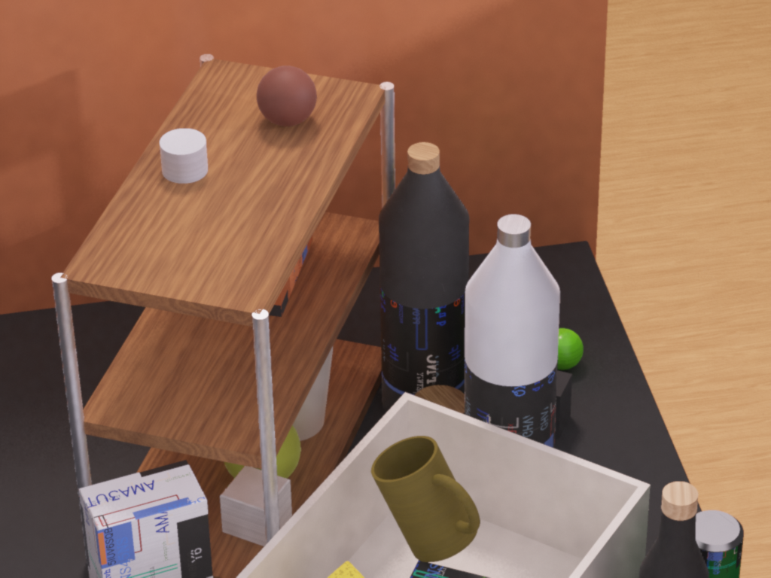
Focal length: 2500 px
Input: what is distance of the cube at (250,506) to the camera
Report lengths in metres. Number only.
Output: 2.35
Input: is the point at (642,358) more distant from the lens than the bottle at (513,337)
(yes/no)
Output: Yes
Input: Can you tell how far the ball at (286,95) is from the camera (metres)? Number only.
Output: 2.31
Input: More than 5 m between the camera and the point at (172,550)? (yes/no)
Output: No
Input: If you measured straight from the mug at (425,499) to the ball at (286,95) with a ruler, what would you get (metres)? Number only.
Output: 0.40
